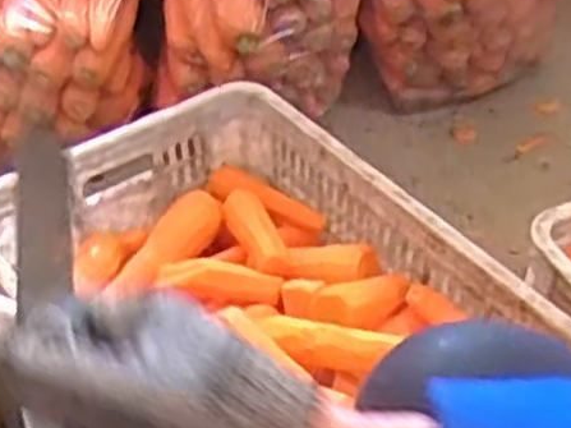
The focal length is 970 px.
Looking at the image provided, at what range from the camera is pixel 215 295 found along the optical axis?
0.932 meters

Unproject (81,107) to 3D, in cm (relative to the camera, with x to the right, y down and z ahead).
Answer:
(-28.0, -14.5, 132.8)

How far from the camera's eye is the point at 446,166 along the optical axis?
137.9 centimetres

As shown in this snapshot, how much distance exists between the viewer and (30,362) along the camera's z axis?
12.61 inches

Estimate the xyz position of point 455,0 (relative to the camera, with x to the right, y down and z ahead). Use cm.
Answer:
(23.2, -29.2, 137.3)

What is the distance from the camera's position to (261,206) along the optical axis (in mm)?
1015

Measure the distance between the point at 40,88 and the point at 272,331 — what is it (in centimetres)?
64.3

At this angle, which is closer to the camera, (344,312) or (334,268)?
(344,312)

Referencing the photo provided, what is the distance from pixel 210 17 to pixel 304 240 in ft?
1.331

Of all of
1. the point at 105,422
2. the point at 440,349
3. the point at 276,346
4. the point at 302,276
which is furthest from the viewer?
the point at 302,276

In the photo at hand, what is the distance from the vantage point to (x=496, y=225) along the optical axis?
4.143 feet

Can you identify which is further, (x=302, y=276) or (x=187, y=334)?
(x=302, y=276)

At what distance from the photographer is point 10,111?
1333mm

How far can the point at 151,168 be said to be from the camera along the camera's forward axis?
104.8cm

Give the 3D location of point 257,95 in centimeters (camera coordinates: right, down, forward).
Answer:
(-3.1, -13.1, 108.0)

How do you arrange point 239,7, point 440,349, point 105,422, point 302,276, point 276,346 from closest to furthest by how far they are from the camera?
point 105,422, point 440,349, point 276,346, point 302,276, point 239,7

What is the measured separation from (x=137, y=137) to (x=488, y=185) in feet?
1.838

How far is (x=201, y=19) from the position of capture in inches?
51.57

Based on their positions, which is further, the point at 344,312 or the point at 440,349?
the point at 344,312

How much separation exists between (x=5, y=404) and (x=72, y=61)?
1023 millimetres

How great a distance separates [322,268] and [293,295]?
6.0cm

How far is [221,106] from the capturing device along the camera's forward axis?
1.072 meters

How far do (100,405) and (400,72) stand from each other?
1188 millimetres
